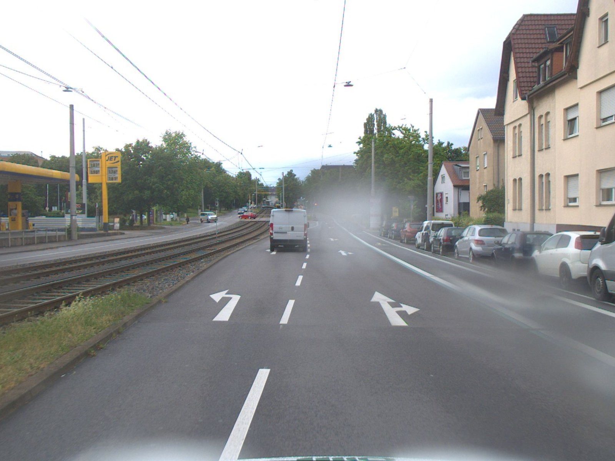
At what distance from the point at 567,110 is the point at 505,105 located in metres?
9.97

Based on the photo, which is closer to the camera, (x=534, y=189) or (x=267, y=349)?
(x=267, y=349)

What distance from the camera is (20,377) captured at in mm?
5817

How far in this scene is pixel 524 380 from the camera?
632 centimetres

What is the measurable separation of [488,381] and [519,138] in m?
34.5

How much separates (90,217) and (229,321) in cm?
6693

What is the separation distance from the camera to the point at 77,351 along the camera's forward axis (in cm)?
702

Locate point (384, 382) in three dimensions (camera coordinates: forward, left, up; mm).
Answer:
(6289, -785, -1468)

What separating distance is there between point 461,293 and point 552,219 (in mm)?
21179

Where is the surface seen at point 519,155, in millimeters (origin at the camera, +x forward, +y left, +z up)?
(37937, -13025, 4390)

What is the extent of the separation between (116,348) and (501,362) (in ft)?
15.2

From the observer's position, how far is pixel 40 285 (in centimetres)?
1615

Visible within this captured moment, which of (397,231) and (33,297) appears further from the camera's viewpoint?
(397,231)

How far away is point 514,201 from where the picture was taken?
1557 inches

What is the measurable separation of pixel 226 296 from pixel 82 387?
23.9 feet

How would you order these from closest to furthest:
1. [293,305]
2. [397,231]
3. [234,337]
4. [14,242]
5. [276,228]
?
1. [234,337]
2. [293,305]
3. [276,228]
4. [14,242]
5. [397,231]

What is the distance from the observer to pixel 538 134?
35101 millimetres

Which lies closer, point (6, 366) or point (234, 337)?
point (6, 366)

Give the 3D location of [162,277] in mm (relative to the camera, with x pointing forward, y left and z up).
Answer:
(17847, 4171, -1285)

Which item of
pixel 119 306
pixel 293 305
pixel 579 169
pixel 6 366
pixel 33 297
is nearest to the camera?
pixel 6 366

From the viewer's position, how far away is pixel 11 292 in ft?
47.8

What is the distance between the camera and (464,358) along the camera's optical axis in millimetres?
7366

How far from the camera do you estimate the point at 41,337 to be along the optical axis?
25.5 feet
